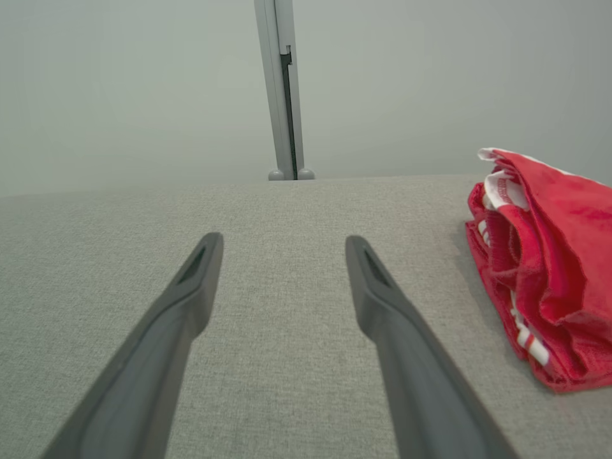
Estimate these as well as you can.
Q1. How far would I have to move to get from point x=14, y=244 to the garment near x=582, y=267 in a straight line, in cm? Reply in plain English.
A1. The segment joining point x=14, y=244 and the garment near x=582, y=267 has a length of 54.7 cm.

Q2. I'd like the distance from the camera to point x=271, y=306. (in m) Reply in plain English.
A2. Seen from the camera, point x=271, y=306 lies at a depth of 0.251 m.

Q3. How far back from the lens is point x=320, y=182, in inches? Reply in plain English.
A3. In camera coordinates, point x=320, y=182 has a depth of 17.7 in.

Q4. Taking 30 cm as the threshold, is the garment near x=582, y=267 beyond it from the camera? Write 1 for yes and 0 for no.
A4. 0

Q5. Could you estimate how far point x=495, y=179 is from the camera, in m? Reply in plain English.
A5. Point x=495, y=179 has a depth from the camera of 0.237 m.

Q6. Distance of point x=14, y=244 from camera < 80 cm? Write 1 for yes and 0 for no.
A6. 1

